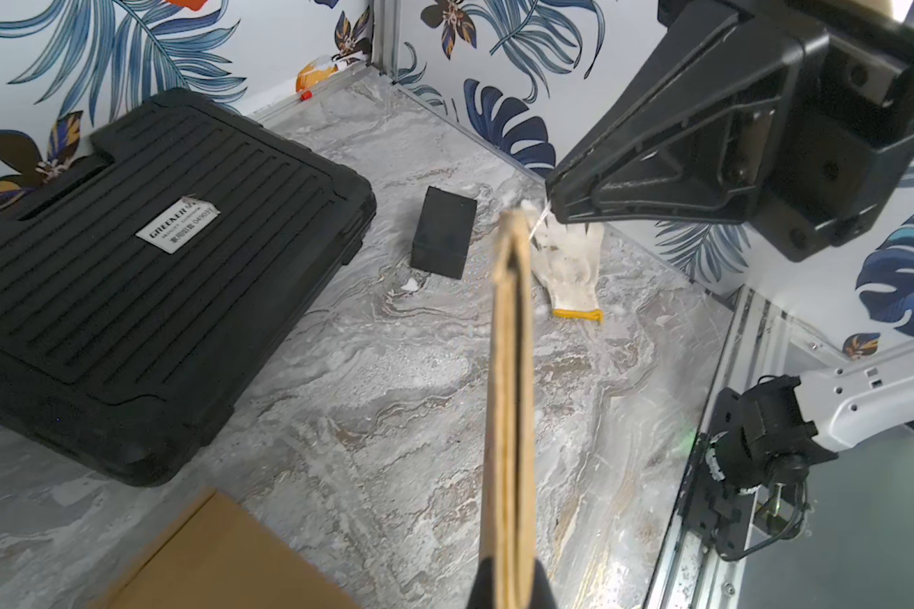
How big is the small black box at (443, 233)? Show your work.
True size ≈ 11.1 cm
Edge pixels: (433, 272), (454, 195)
Apparent size = √((454 - 433)² + (272 - 195)²) = 80 px
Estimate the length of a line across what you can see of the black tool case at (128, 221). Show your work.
True size ≈ 38.6 cm
Edge pixels: (23, 433), (193, 92)
Apparent size = √((193 - 23)² + (433 - 92)²) = 381 px
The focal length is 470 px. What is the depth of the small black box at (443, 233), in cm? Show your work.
Depth = focal length × true size / apparent size = 470 × 11.1 / 80 = 65.2 cm
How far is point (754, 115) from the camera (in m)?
0.156
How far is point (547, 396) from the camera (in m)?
0.561
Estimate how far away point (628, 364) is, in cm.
62.2
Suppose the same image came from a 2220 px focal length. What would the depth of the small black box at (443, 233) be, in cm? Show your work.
Depth = focal length × true size / apparent size = 2220 × 11.1 / 80 = 308.0 cm
